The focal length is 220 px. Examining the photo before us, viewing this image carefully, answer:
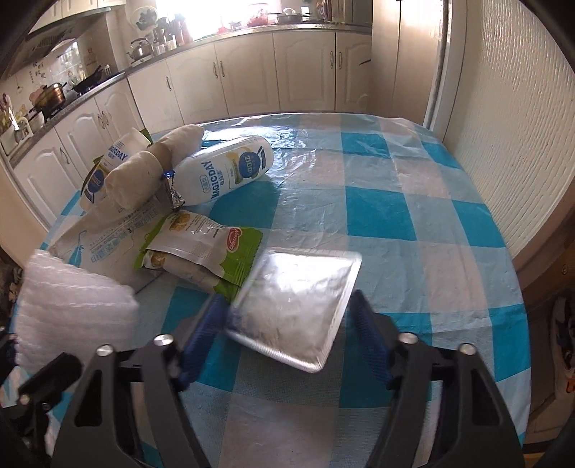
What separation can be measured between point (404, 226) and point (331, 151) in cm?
11.9

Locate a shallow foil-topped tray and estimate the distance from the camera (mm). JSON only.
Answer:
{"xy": [298, 302], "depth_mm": 119}

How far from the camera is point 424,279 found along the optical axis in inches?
5.06

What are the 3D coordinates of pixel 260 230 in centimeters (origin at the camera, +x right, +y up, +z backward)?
(-2.1, 0.6, -16.3)

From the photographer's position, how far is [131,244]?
0.135 metres

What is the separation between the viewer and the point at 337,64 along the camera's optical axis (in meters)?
1.128

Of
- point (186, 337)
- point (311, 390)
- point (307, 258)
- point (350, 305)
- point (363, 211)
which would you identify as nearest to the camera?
point (186, 337)

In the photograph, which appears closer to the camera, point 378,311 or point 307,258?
point 378,311

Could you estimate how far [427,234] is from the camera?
0.496 ft

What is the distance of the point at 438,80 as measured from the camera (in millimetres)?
197

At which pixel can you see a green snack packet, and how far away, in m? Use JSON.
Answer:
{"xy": [205, 248], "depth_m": 0.127}

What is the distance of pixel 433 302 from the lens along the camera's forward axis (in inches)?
4.62

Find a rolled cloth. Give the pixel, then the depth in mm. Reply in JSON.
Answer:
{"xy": [151, 169], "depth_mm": 131}

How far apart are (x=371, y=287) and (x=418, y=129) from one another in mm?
265

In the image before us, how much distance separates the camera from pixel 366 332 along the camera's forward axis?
0.089 meters

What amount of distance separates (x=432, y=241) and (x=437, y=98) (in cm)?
24.0

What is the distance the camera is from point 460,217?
0.159 metres

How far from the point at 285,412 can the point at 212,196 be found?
0.496ft

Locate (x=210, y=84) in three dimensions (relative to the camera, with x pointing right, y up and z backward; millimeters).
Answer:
(-583, 1136, -1265)

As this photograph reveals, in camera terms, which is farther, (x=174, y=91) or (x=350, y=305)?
(x=174, y=91)
